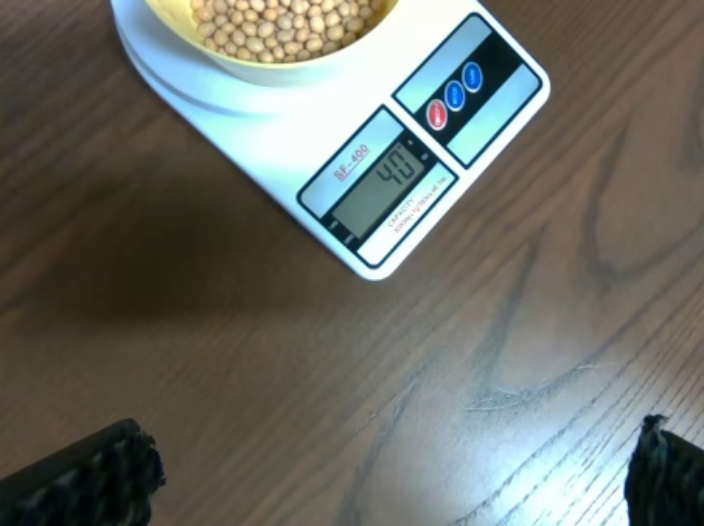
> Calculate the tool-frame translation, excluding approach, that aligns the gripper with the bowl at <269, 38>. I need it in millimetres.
57 millimeters to the left and 71 millimeters up
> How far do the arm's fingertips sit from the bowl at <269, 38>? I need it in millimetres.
202 millimeters
